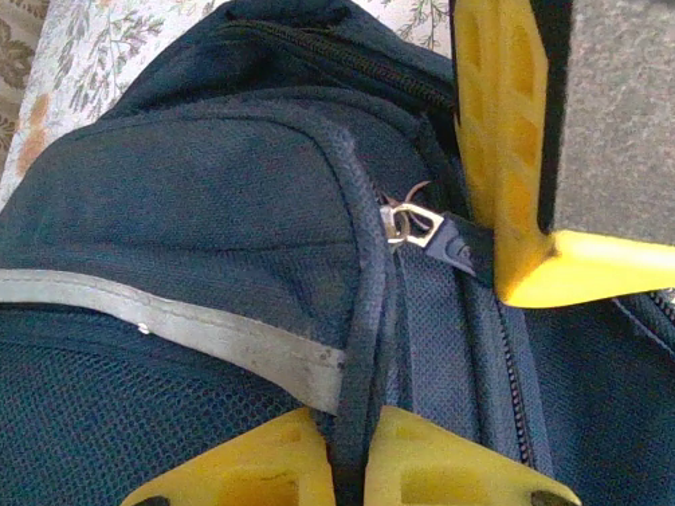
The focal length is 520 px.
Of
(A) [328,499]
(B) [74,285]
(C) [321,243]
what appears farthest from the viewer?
(B) [74,285]

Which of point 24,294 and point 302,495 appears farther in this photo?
point 24,294

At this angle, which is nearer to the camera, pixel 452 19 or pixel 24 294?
pixel 452 19

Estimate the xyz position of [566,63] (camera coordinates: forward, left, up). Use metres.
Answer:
(0.061, -0.027, 0.022)

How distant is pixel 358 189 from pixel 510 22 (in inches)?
1.48

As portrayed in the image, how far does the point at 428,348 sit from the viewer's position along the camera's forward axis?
108 mm

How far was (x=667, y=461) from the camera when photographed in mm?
115

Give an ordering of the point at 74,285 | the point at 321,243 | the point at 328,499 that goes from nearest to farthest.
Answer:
the point at 328,499, the point at 321,243, the point at 74,285

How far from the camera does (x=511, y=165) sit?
0.087 m

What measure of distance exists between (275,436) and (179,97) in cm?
14.5

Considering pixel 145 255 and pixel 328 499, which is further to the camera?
pixel 145 255

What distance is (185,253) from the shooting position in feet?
0.374

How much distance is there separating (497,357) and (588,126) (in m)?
0.060

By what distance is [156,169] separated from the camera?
0.127 metres

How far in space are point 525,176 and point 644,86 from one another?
0.92 inches

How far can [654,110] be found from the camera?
6.4cm

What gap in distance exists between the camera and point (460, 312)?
114 mm

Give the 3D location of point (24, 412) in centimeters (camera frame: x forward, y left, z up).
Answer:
(12.3, 7.4, -3.8)

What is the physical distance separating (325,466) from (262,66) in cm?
14.0

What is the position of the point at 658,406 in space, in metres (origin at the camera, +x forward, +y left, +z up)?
(0.119, -0.074, -0.035)

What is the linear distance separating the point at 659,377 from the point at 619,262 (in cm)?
6.1

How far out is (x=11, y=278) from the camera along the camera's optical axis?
0.435 ft

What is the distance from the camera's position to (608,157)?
68 millimetres
